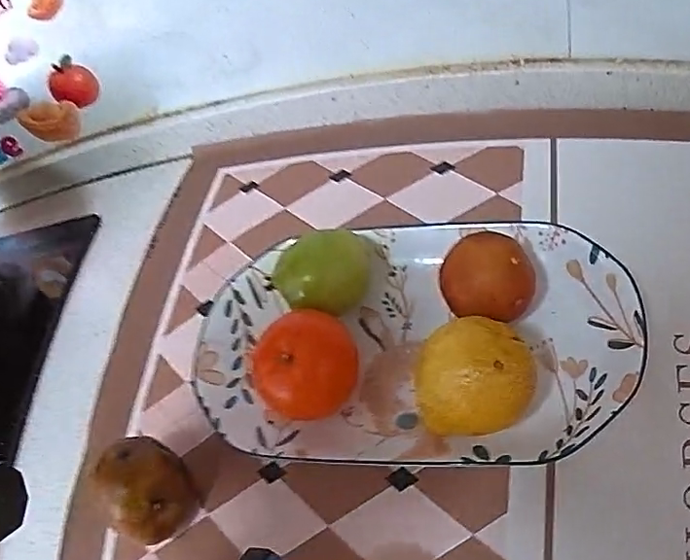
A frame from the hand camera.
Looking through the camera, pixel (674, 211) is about 365 mm away.
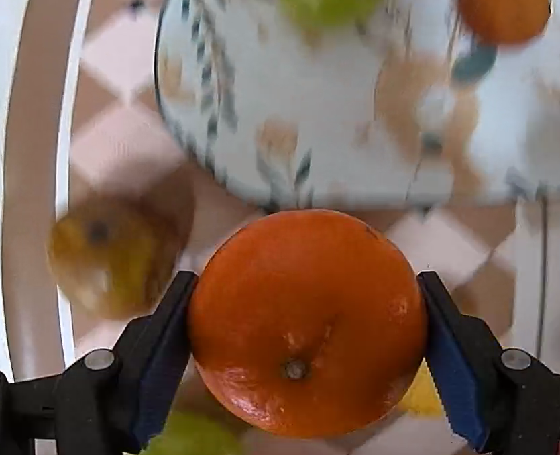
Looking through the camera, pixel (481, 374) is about 71 mm away.
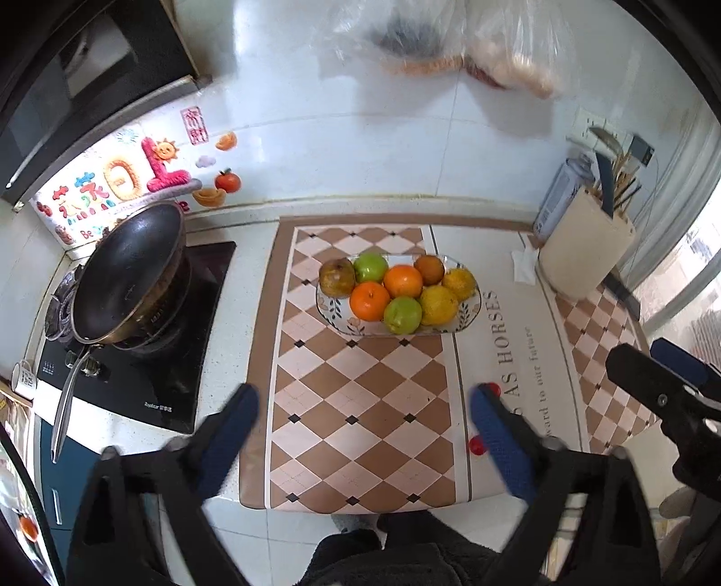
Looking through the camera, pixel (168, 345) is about 412 mm away.
